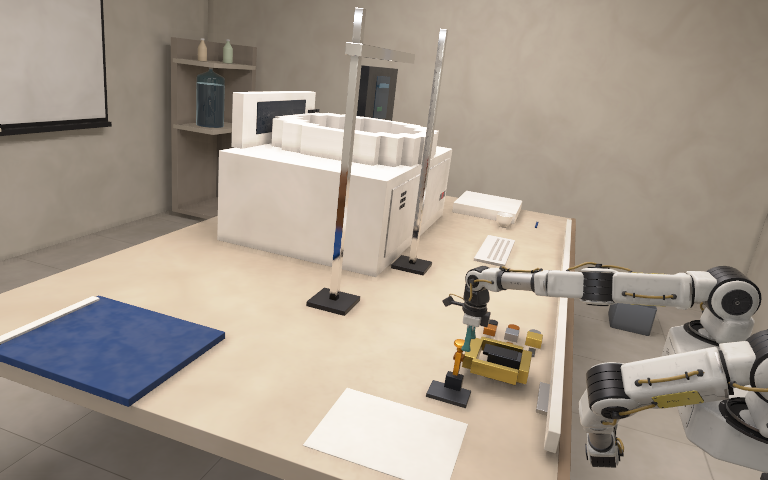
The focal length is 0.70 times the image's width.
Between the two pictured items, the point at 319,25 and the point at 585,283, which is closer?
the point at 585,283

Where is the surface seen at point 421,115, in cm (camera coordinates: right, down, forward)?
(35.4, -117.7, 515.6)

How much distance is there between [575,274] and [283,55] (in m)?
4.795

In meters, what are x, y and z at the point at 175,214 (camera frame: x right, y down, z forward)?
(-2.120, -0.259, 5.546)

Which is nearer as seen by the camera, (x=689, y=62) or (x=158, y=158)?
(x=689, y=62)

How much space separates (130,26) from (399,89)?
94.92 inches

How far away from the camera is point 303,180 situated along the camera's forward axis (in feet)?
7.961

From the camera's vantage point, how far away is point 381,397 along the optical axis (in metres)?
1.565

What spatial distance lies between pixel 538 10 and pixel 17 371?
4.495 metres

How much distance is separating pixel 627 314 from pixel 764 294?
1.126m

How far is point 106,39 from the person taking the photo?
449.0 cm

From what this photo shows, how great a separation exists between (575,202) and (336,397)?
392.1 centimetres

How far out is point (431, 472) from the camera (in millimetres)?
1292

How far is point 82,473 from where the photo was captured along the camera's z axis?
7.167ft

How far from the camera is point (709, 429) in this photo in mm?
956

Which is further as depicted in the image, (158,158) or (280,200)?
(158,158)

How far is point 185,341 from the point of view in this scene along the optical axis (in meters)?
1.688

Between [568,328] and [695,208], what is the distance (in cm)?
317.3

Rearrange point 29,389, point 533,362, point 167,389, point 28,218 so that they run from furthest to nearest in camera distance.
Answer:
1. point 28,218
2. point 29,389
3. point 533,362
4. point 167,389

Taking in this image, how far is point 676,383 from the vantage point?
0.942 m

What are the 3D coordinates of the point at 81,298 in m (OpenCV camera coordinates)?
(-1.072, 0.207, 1.933)

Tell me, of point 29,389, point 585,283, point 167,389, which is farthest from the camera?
point 29,389

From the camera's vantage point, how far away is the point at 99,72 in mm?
4415
